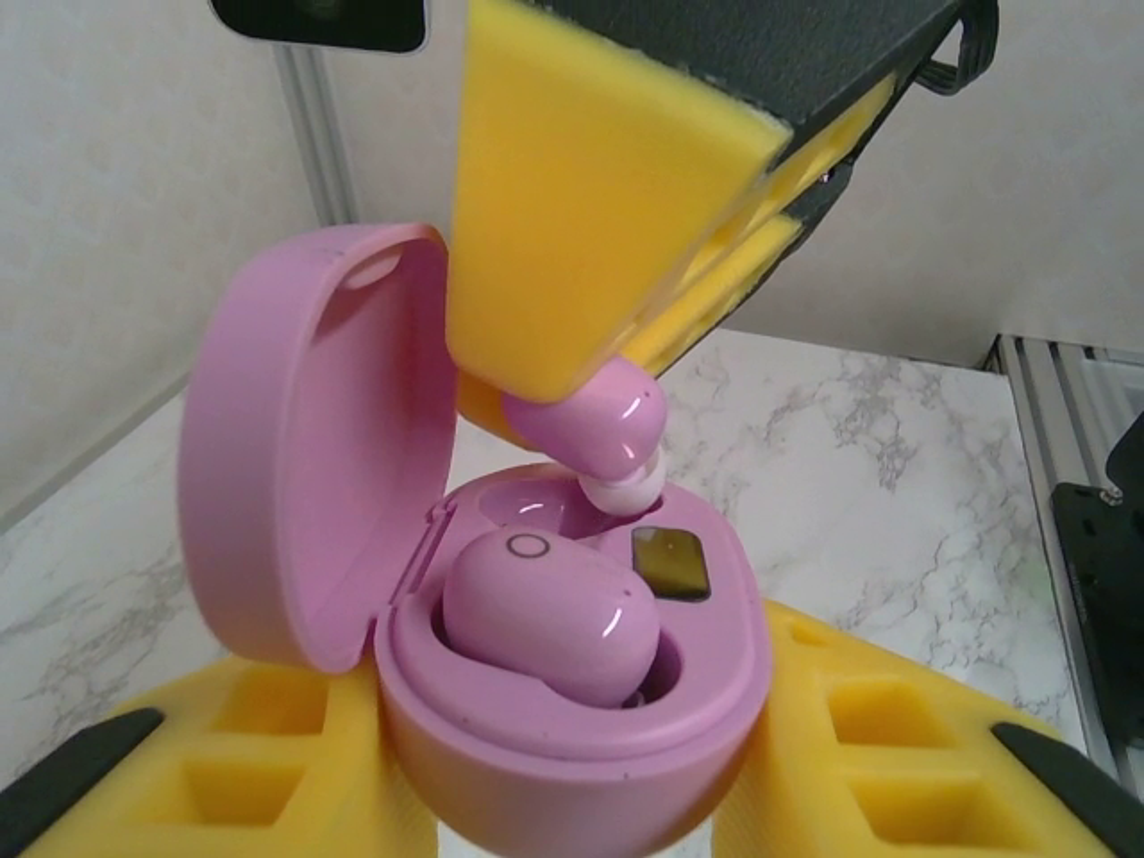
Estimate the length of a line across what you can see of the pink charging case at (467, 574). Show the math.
Actual size ≈ 5.7 cm
Endpoints: (213, 322), (706, 812)
Size in the image = √((706 − 213)² + (812 − 322)²) = 695 px
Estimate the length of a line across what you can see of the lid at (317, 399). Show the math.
Actual size ≈ 3.7 cm
Endpoints: (317, 231), (317, 667)
Size in the image = 667 − 231 = 436 px
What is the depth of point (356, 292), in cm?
7.4
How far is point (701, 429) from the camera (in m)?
0.571
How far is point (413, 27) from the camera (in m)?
0.140
